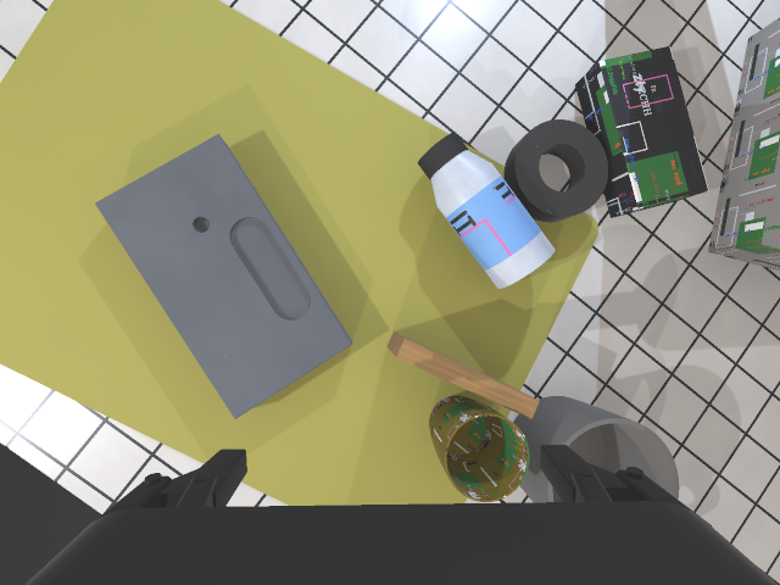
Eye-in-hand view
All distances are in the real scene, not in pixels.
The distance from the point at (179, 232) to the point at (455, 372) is 179 millimetres.
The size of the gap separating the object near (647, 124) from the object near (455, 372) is 140 millimetres.
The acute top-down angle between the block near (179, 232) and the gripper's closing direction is 58 degrees.
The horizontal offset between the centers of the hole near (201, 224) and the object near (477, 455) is 204 millimetres.
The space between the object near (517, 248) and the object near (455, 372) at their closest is 53 millimetres.
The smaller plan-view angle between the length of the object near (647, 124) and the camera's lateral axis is 75 degrees.
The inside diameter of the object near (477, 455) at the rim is 43 millimetres.
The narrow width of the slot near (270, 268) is 24 millimetres.
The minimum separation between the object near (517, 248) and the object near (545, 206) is 9 millimetres.
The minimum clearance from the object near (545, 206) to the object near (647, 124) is 5 millimetres.
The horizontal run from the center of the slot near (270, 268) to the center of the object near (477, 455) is 156 millimetres.
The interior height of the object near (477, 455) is 56 millimetres.
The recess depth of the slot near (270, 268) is 3 millimetres.
